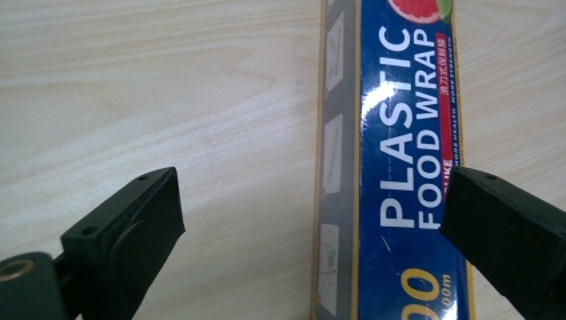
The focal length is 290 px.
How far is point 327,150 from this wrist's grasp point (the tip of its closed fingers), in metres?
0.042

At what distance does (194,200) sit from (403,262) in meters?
0.099

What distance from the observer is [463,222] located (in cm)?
8.3

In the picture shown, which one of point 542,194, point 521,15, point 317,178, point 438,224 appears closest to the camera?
point 438,224

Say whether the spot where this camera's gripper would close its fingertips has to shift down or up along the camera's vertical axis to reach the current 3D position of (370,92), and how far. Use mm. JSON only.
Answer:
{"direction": "up", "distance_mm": 35}

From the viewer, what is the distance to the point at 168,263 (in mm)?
138

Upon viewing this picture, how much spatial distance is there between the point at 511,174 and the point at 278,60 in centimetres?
17.4

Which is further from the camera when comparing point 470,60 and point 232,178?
point 470,60

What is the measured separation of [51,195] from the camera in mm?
131

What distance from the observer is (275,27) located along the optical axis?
172mm

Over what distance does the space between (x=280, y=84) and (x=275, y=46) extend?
0.079ft

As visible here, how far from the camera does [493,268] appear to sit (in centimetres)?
7.4

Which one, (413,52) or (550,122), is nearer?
(413,52)

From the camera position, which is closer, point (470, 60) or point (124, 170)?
point (124, 170)

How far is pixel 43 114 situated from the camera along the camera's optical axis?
0.136m

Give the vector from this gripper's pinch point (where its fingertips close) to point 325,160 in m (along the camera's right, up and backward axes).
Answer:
(0.012, 0.007, -0.040)

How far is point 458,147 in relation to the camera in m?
0.121

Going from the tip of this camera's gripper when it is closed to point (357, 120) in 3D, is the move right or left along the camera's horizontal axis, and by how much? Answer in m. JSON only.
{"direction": "right", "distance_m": 0.020}

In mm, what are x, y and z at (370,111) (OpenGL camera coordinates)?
(35, 20, -116)

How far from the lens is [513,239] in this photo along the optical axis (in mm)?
68

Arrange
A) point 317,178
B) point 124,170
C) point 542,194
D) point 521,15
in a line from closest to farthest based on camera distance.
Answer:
point 124,170, point 317,178, point 542,194, point 521,15

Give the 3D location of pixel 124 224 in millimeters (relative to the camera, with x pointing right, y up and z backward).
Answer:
(-35, -14, -64)

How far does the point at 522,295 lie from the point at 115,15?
198 mm

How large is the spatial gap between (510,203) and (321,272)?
0.093 metres

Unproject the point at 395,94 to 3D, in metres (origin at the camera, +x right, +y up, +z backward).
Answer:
(0.046, 0.027, -0.119)

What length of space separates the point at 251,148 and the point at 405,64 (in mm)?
84

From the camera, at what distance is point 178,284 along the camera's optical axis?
13.7 centimetres
